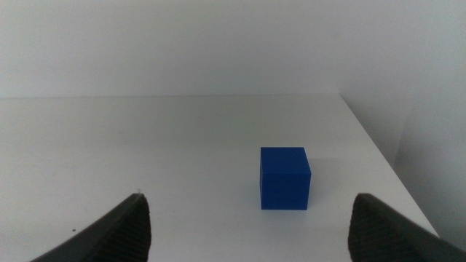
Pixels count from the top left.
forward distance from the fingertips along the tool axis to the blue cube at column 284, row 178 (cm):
19.6
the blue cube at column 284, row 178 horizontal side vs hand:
right
